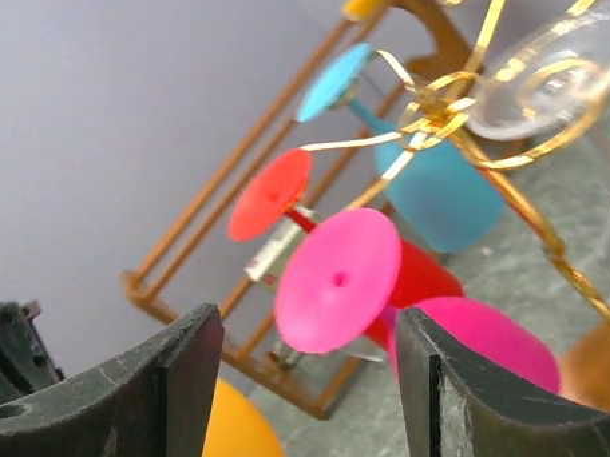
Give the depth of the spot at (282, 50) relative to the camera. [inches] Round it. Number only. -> 36
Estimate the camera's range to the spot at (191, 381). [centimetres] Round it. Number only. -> 12
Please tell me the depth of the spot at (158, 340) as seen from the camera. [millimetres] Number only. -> 120
